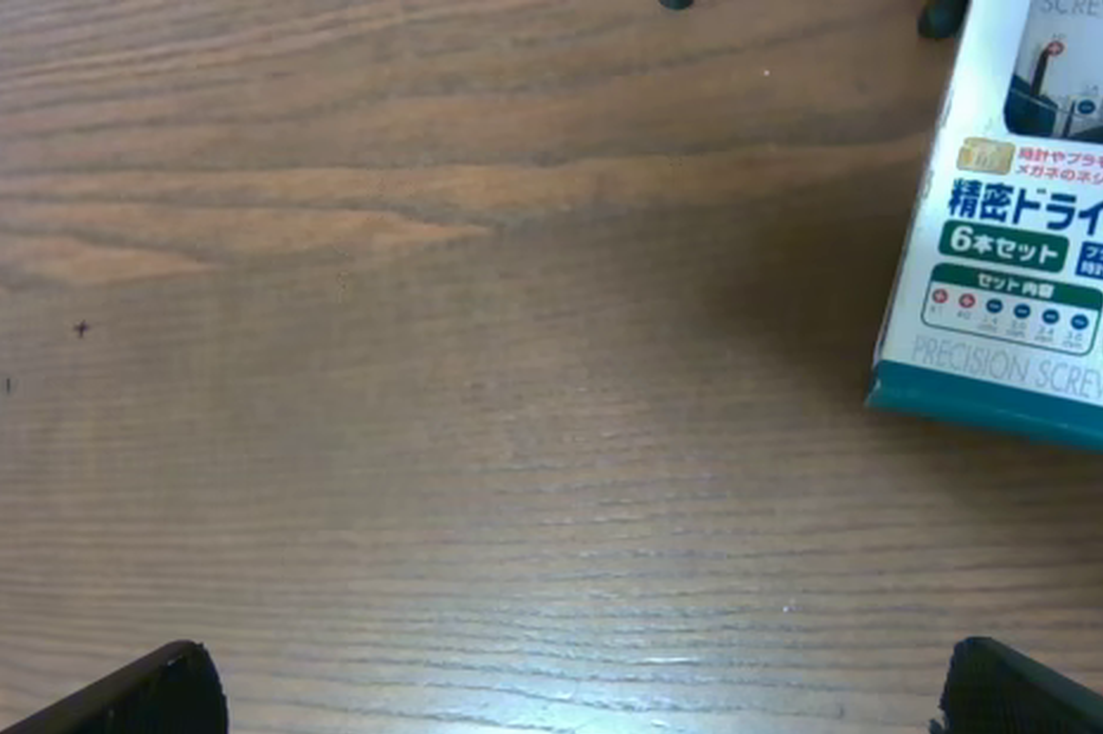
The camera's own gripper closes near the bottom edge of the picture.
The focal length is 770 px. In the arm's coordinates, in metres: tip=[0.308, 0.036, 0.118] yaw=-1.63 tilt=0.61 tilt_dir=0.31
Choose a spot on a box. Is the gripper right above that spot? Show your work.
Box: at (1066, 318)
Going straight down, the gripper lands at: (680, 607)
Offset right in the image ≈ 0.096 m
Offset up in the image ≈ 0.073 m
Image right, in the arm's axes = (cos(yaw), sin(yaw)) = (cos(-1.63), sin(-1.63)) = (-0.059, -0.998)
Image up, in the arm's axes = (-sin(yaw), cos(yaw)) = (0.998, -0.059)
Move = offset right × image right + offset up × image up = 0.096 × (-0.059, -0.998) + 0.073 × (0.998, -0.059) = (0.067, -0.100) m
Target = tip + move = (0.308, 0.036) + (0.067, -0.100) = (0.375, -0.064) m
Length of the move = √(0.067² + (-0.100)²) = 0.120 m
Lined up (within 0.02 m)? 0.120 ≥ 0.02, so no
